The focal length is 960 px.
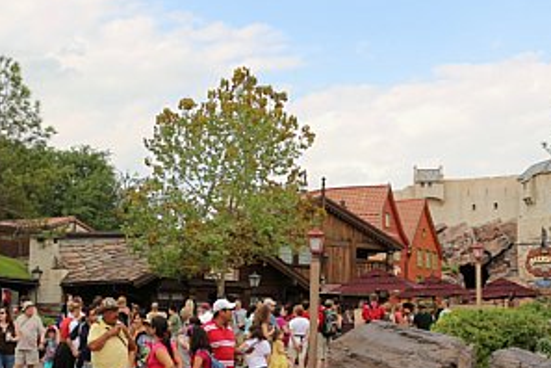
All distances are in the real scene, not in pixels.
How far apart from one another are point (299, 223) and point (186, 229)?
5.34 meters

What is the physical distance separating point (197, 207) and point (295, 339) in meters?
13.5

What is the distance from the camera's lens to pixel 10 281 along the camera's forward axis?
44.9 metres

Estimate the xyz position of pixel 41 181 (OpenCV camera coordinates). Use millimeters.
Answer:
(-9762, -110, 39353)

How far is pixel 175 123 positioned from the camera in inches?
1465

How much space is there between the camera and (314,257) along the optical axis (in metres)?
18.4

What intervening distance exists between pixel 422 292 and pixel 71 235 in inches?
793

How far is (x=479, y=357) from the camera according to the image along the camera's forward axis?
1684cm

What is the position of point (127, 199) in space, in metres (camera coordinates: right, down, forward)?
(-5.94, 0.64, 38.00)

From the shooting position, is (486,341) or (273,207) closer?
(486,341)

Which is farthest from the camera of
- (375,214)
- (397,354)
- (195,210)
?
(375,214)

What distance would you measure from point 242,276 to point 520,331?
87.7 ft

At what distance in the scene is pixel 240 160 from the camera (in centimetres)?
3696

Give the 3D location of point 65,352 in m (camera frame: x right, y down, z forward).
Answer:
(-3.62, 2.91, 16.36)

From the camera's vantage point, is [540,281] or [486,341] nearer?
[486,341]

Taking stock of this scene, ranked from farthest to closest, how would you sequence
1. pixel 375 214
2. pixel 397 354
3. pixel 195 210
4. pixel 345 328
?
1. pixel 375 214
2. pixel 195 210
3. pixel 345 328
4. pixel 397 354

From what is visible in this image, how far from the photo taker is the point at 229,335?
44.2 ft

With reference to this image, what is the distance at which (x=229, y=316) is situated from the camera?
14.1 m

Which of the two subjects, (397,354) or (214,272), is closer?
(397,354)

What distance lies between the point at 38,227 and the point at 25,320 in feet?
94.7

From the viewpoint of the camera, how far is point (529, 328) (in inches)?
680

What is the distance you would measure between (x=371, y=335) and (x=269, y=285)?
29791 millimetres

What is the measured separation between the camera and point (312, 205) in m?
40.3
